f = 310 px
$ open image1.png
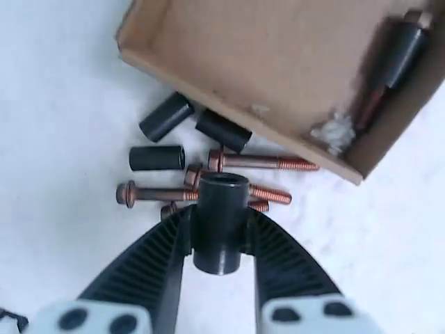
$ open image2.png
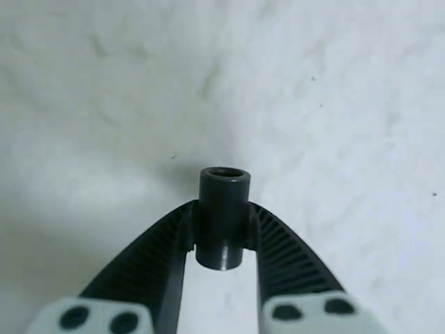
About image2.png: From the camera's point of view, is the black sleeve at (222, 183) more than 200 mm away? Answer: nope
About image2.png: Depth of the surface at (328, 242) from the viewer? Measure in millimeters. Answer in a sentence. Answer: The camera sees the surface at (328, 242) at a depth of 154 mm.
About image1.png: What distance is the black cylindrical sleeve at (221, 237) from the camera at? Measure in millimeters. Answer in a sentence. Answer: The black cylindrical sleeve at (221, 237) appears at a camera distance of 122 mm.
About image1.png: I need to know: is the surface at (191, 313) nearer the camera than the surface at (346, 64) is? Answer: nope
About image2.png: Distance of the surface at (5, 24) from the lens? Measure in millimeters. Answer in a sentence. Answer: Measured from the camera, the surface at (5, 24) is 118 mm away.
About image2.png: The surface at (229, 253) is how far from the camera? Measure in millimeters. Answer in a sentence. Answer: The range from the camera to the surface at (229, 253) is 122 mm.
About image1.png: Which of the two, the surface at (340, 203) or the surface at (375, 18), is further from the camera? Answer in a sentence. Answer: Out of the surface at (340, 203) and the surface at (375, 18), the one further from the camera is the surface at (340, 203).
